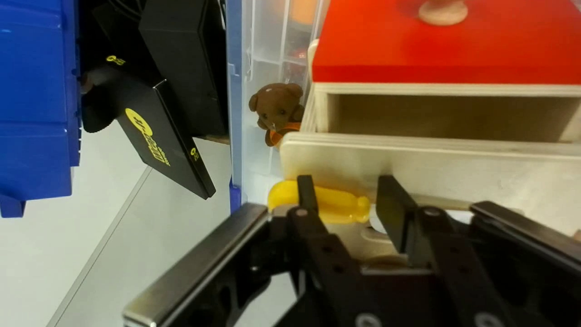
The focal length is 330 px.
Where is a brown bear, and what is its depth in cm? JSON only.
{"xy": [273, 102], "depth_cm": 25.5}
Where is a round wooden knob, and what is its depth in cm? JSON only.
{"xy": [442, 12], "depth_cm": 14.9}
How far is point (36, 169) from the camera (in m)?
0.379
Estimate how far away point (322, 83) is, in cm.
14.5
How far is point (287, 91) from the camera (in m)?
0.256
